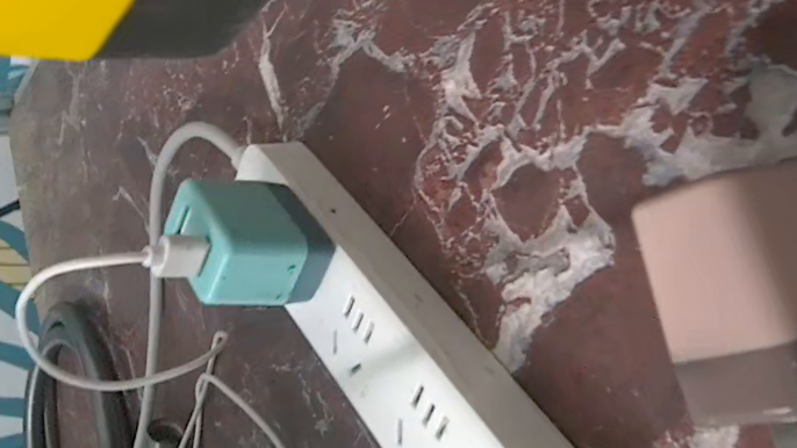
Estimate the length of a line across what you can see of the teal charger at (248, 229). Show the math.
Real size ≈ 4.1 cm
Edge pixels: (247, 306), (250, 181)
Apparent size = √((250 − 247)² + (306 − 181)²) = 125 px
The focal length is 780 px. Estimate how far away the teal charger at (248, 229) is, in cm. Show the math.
Distance from the camera = focal length × real size ÷ apparent size = 780 × 4.1 ÷ 125 = 25.6 cm
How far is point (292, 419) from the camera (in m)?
0.36
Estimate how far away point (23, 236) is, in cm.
79.1
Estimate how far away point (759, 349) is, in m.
0.15
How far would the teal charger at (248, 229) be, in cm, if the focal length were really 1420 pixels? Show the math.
Distance from the camera = focal length × real size ÷ apparent size = 1420 × 4.1 ÷ 125 = 46.6 cm
